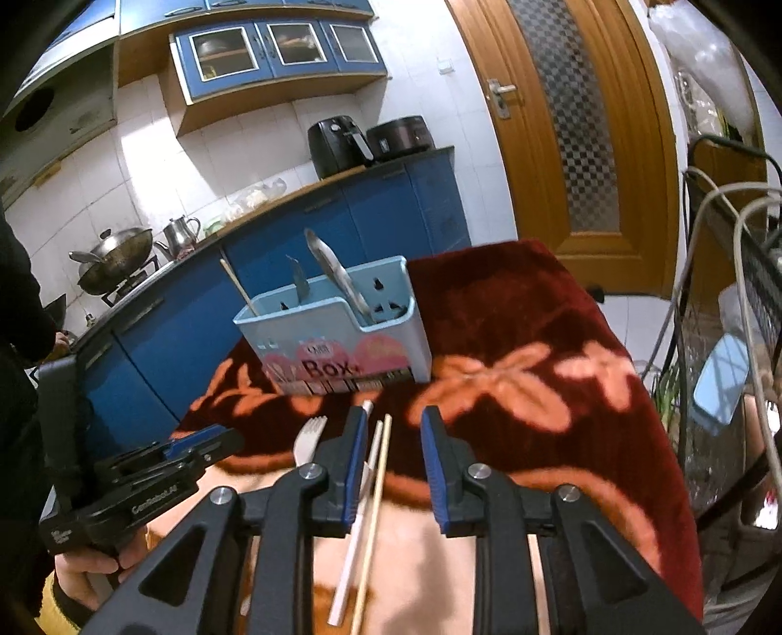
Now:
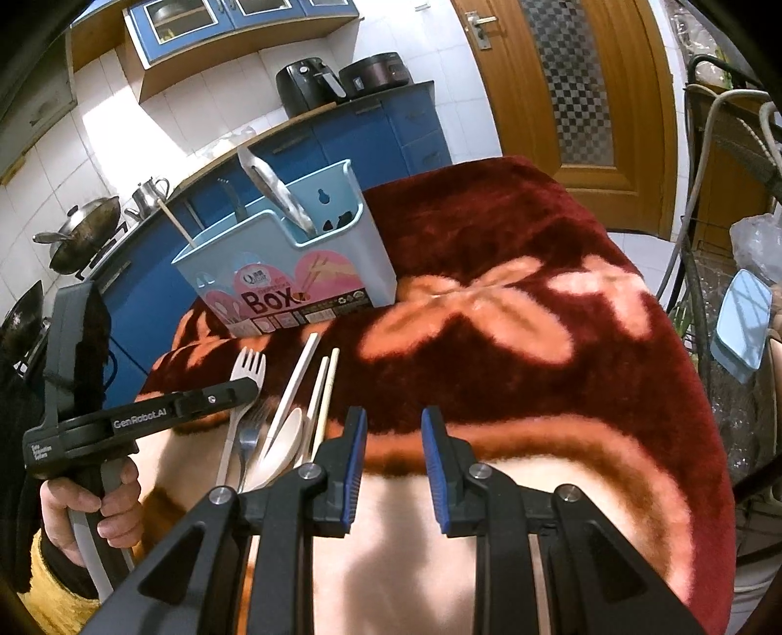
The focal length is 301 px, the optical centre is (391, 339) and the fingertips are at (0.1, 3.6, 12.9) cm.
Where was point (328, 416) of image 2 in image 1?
[386, 470]
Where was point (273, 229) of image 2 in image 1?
[342, 314]
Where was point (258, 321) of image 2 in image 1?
[312, 383]
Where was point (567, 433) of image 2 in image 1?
[565, 480]
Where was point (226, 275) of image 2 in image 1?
[290, 343]
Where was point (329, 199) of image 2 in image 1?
[383, 287]
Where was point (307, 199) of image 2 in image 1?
[364, 285]
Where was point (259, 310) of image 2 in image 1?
[315, 375]
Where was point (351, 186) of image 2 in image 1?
[405, 282]
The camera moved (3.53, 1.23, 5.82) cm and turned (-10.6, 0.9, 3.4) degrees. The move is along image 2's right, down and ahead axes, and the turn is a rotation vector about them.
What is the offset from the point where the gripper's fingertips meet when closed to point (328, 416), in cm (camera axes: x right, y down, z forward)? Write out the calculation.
In image 1: (386, 470)
Lens distortion: small
Corrected for the turn = (386, 470) rotated by (10.6, -0.9, -3.4) degrees = (387, 408)
Shift in x = 387 − 328 = 59 px
Pixels from centre = 387 − 391 = -4 px
Depth = (focal length × move right − pixels from centre × move ahead) / shift = (301 × 3.53 − (-4) × 5.82) / 59 = (1062.53 − (-23.28)) / 59 = 1085.81 / 59 = 18.4 cm
Right of the camera ≈ -4.0 cm
Down from the camera ≈ 4.9 cm
From the fingertips = (right, down, depth) − fingertips = (-4.0, 4.9, 18.4) − (0.1, 3.6, 12.9) = (-4.1, 1.3, 5.5) cm
Between the fingers? no
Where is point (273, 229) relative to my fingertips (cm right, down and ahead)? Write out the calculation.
In image 1: (342, 314)
Lens distortion: too large to triangulate
Estimated depth ≈ 19.3 cm
Right of the camera ≈ -8.5 cm
Down from the camera ≈ -7.8 cm
From the fingertips = (right, down, depth) − fingertips = (-8.5, -7.8, 19.3) − (0.1, 3.6, 12.9) = (-8.6, -11.4, 6.4) cm
Between the fingers? no
